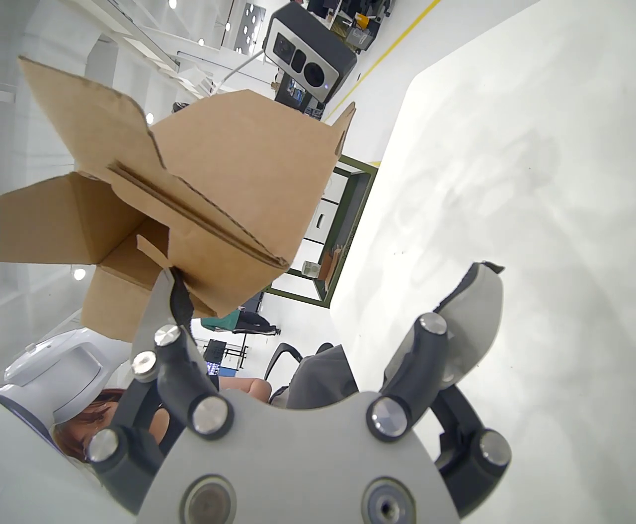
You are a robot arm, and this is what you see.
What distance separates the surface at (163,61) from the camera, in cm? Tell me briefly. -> The camera sees the surface at (163,61) at a depth of 397.0 cm.
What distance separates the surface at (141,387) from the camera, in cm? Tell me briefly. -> The camera sees the surface at (141,387) at a depth of 6.7 cm.
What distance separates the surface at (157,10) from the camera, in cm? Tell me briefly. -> The camera sees the surface at (157,10) at a depth of 374.9 cm.
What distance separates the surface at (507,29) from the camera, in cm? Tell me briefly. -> The camera sees the surface at (507,29) at a depth of 26.7 cm.
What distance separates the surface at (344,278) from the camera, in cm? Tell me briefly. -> The camera sees the surface at (344,278) at a depth of 60.4 cm.
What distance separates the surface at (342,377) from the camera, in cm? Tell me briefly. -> The camera sees the surface at (342,377) at a depth of 56.6 cm.
